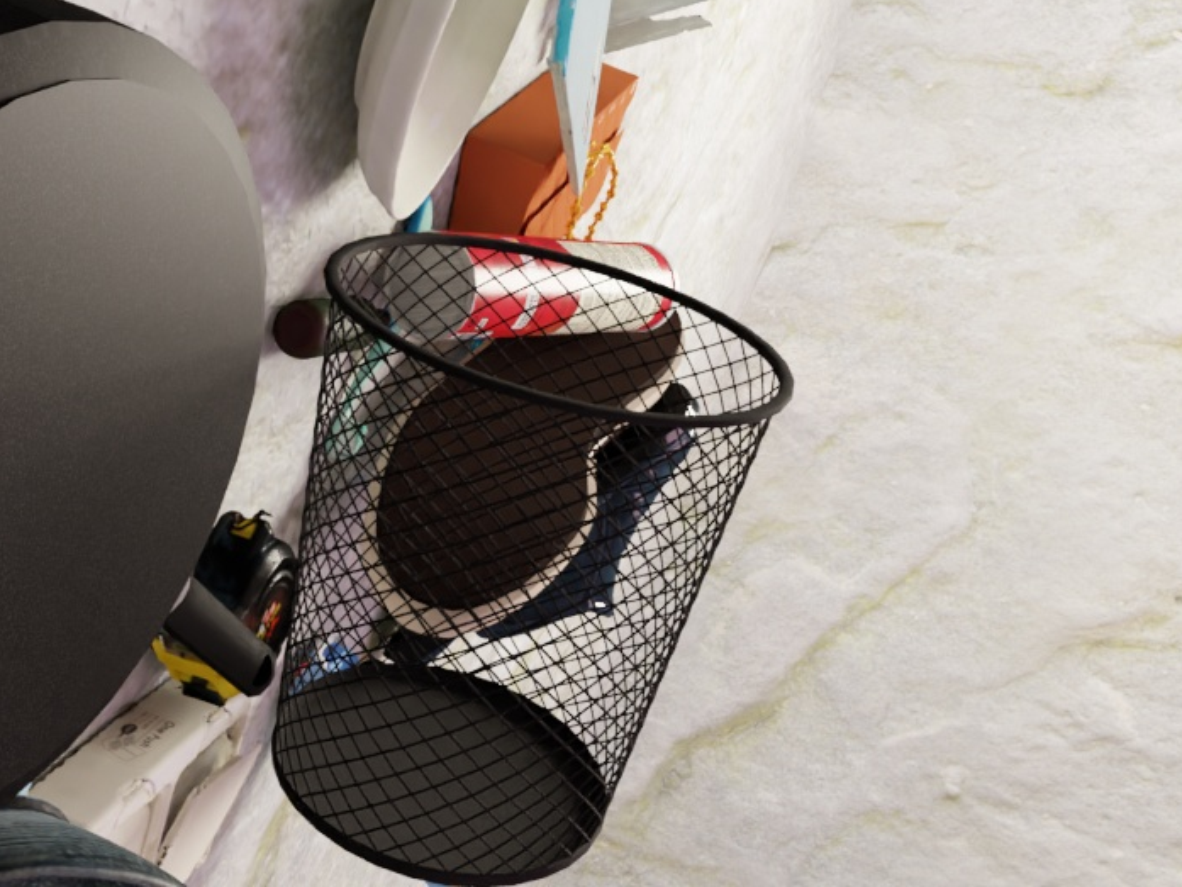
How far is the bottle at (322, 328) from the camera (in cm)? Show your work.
Edge pixels: (269, 332), (365, 332)
True size parallel to the image plane: about 4.2 cm
Apparent size = 365 - 269 = 96 px
Focal length: about 1560 px
Depth = focal length * true size / apparent size = 1560 * 4.2 / 96 = 68.2 cm
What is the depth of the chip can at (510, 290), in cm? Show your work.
Edge pixels: (381, 292), (674, 275)
True size parallel to the image plane: about 14.9 cm
Apparent size = sqrt((674 - 381)^2 + (292 - 275)^2) = 293 px
Depth = focal length * true size / apparent size = 1560 * 14.9 / 293 = 79.3 cm
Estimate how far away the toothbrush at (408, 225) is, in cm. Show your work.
Edge pixels: (428, 194), (337, 459)
True size parallel to the image plane: about 13.5 cm
Apparent size = sqrt((428 - 337)^2 + (459 - 194)^2) = 280 px
Depth = focal length * true size / apparent size = 1560 * 13.5 / 280 = 75.2 cm
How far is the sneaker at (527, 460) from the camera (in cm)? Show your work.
Edge pixels: (392, 591), (678, 321)
True size parallel to the image plane: about 21.7 cm
Apparent size = sqrt((678 - 392)^2 + (591 - 321)^2) = 393 px
Depth = focal length * true size / apparent size = 1560 * 21.7 / 393 = 86.1 cm
